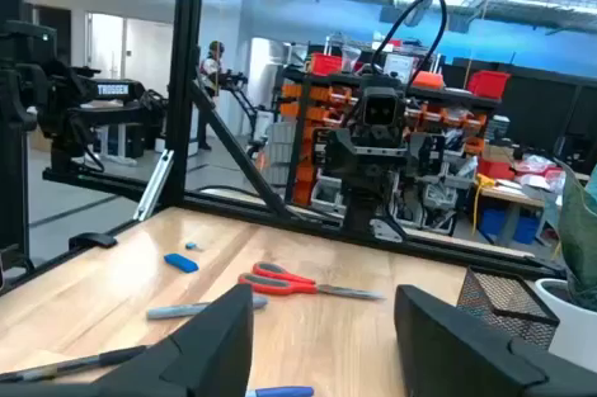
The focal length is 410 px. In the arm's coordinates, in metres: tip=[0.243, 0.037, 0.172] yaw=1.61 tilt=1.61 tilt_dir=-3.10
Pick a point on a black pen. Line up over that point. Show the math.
Black pen: at (61, 368)
Where the gripper would land: below the image
Offset right in the image ≈ -0.162 m
Offset up in the image ≈ 0.175 m
Image right, in the arm's axes = (cos(yaw), sin(yaw)) = (cos(1.61), sin(1.61)) = (-0.039, 0.999)
Image up, in the arm's axes = (-sin(yaw), cos(yaw)) = (-0.999, -0.039)
Move = offset right × image right + offset up × image up = -0.162 × (-0.039, 0.999) + 0.175 × (-0.999, -0.039) = (-0.169, -0.169) m
Goal = tip + move = (0.243, 0.037) + (-0.169, -0.169) = (0.074, -0.132) m
Distance to move = √((-0.169)² + (-0.169)²) = 0.239 m
Lined up before moving (within 0.02 m)? 0.239 ≥ 0.02, so no
